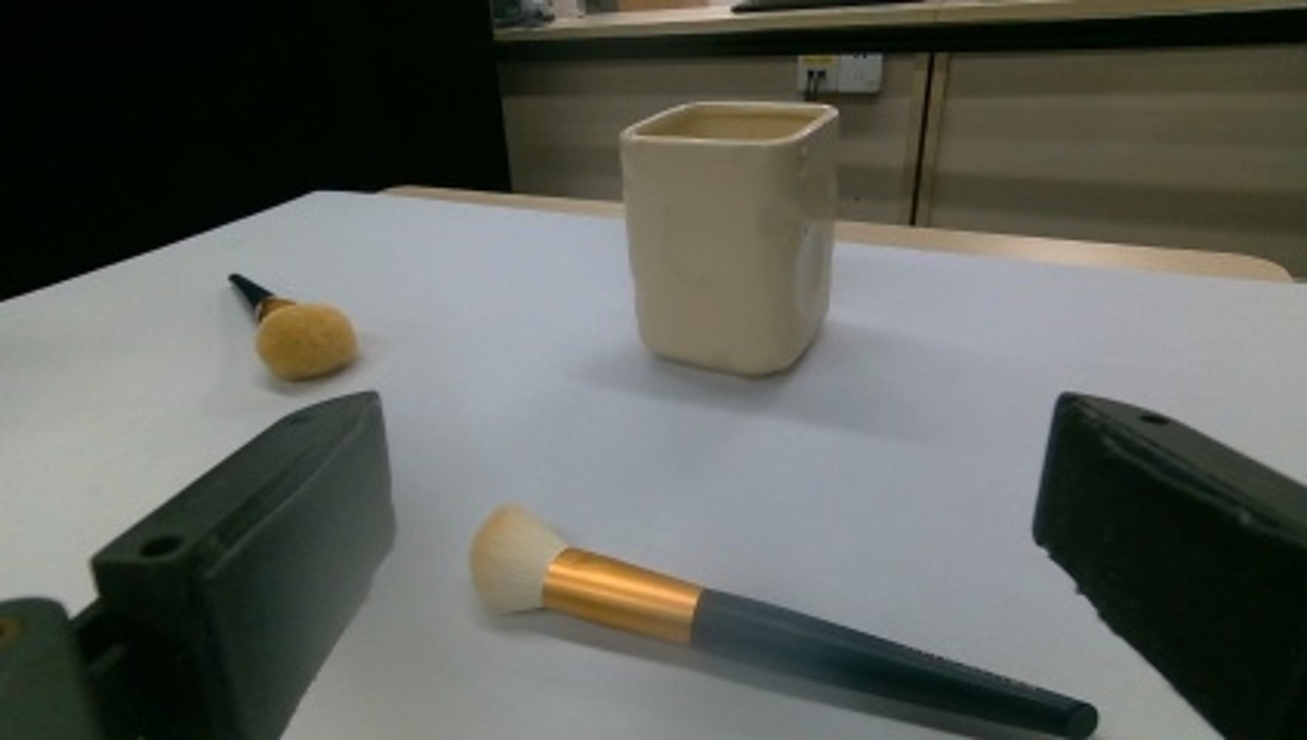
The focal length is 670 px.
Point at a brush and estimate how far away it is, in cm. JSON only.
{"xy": [306, 343], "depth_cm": 33.6}
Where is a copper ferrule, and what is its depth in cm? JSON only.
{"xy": [602, 590], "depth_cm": 19.5}
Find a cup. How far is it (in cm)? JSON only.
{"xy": [729, 161], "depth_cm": 25.9}
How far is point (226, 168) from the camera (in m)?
1.156
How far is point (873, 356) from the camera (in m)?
0.323
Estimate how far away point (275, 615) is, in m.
0.066
